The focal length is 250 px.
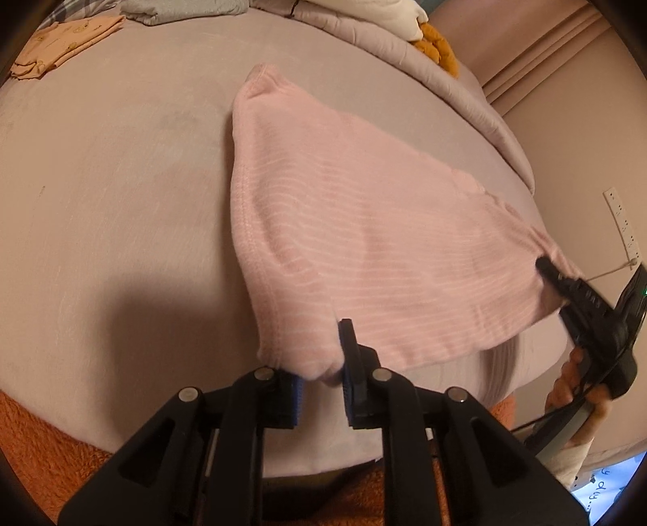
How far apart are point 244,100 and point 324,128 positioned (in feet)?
0.251

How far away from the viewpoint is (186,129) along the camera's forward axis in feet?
0.491

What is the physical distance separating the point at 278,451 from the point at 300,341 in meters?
0.079

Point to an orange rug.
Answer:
(40,445)

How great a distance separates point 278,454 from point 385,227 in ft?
0.561

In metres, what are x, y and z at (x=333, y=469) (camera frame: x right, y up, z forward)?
(0.005, -0.127, 0.117)

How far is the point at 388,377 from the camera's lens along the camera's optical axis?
7.5 cm

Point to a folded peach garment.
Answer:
(61,45)

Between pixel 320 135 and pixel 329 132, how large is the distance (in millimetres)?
15

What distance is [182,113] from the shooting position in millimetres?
152

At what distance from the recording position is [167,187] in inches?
5.10

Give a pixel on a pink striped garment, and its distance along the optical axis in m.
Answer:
(363, 226), 0.176 m

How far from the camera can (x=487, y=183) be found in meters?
0.416

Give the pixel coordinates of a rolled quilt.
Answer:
[404, 45]

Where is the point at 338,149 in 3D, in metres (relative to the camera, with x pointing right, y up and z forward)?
(0.012, 0.100, 0.197)

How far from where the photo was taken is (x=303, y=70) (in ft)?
0.849

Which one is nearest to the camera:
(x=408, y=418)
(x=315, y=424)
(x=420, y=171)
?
(x=408, y=418)

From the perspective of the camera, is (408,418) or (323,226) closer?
(408,418)

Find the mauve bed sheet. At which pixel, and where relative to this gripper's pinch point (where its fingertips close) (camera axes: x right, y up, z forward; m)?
[121,181], offset (-0.131, 0.089, -0.016)

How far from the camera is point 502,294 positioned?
8.13 inches

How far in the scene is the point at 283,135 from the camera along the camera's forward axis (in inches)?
6.40

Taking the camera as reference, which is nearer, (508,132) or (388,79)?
(388,79)
